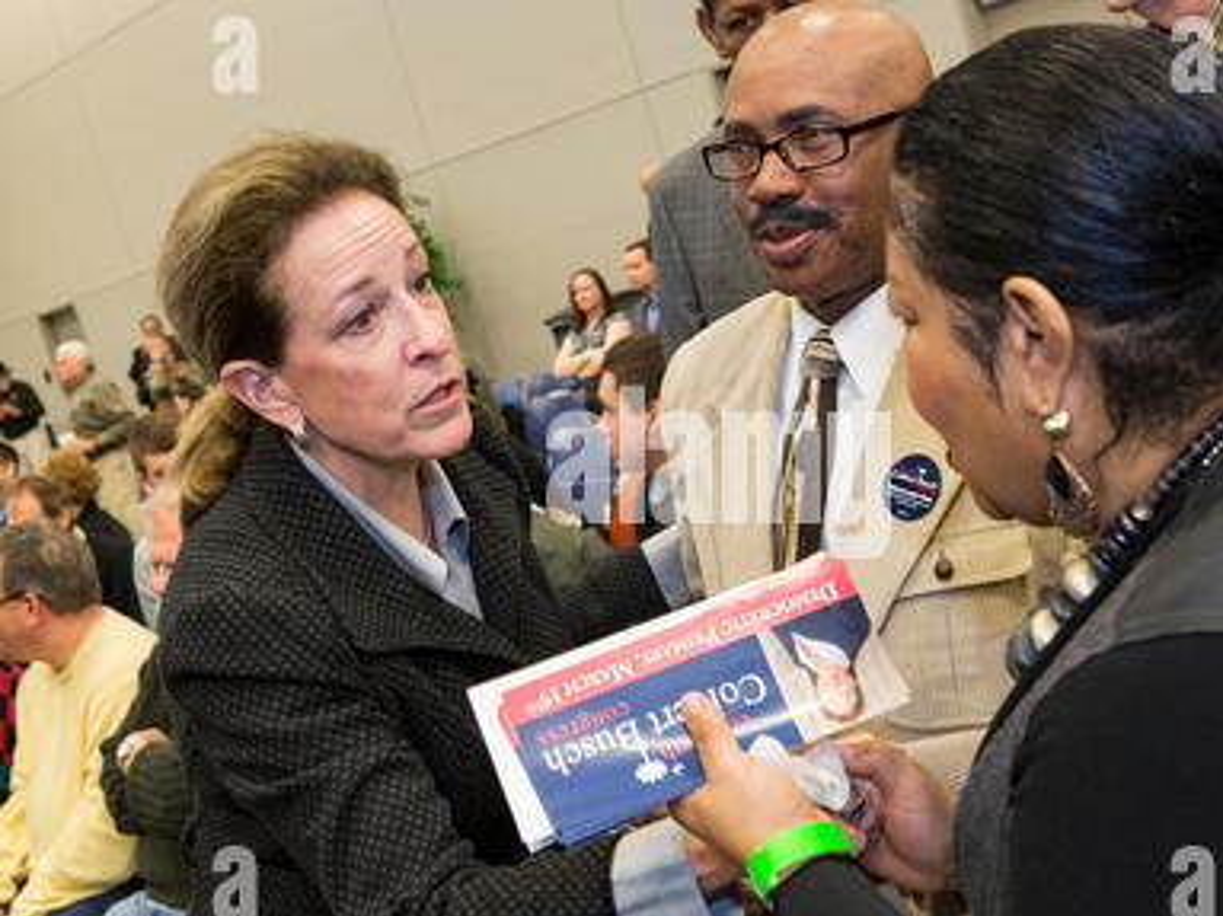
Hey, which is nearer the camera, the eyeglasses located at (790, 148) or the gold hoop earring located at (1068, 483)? gold hoop earring
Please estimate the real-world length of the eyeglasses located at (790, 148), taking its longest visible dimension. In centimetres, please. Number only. 15
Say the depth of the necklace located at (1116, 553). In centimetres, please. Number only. 101
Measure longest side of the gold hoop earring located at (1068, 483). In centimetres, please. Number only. 7
